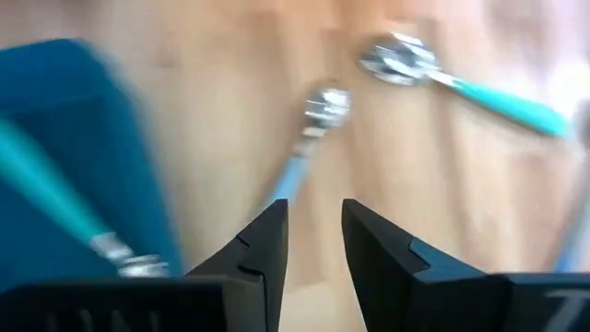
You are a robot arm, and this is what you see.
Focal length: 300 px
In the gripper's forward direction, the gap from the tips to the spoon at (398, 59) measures 6 inches.
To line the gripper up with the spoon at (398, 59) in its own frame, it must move 2 inches up.
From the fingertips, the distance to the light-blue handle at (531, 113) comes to 10 inches.
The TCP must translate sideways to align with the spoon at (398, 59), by 3 inches right.
